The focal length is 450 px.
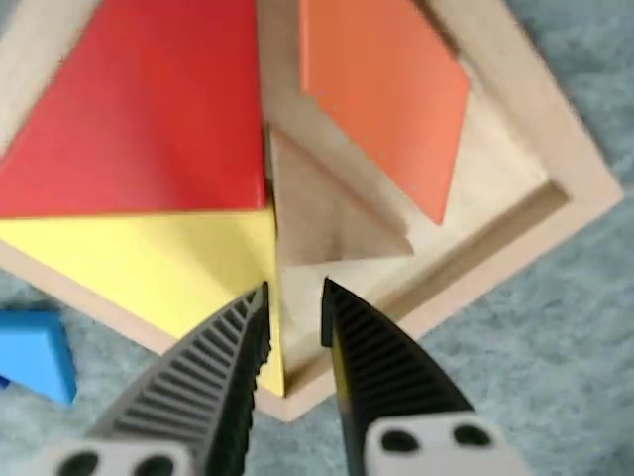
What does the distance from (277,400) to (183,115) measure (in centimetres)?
9.6

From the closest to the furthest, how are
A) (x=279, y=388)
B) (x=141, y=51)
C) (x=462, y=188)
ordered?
(x=141, y=51) < (x=462, y=188) < (x=279, y=388)

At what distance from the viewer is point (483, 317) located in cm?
13.9

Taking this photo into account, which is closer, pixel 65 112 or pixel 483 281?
pixel 65 112

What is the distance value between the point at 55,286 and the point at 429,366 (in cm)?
9.4

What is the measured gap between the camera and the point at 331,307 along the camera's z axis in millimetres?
108

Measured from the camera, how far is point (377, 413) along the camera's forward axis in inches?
3.14

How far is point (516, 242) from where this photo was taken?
0.11 metres

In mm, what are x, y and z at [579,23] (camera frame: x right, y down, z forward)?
(54, -41, 89)

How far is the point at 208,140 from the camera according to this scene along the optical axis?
9.4 centimetres

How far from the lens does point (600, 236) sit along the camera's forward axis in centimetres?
12.1

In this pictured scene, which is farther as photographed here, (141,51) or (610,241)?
(610,241)

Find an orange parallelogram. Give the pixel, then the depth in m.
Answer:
(386, 88), 0.086 m

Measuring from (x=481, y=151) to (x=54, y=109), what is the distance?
0.09 m

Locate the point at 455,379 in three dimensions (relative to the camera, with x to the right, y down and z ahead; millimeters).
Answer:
(51, 51, 157)

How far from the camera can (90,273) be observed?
0.11m

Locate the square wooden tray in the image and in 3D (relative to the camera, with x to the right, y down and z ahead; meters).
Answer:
(467, 288), at (0.043, 0.015, 0.121)

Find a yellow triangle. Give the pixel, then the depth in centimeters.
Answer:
(148, 263), 11.2 centimeters

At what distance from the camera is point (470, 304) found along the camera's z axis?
13.5 centimetres

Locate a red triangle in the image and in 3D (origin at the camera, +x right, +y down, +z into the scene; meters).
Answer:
[148, 110], at (-0.031, -0.024, 0.090)

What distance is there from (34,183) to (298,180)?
2.27 inches
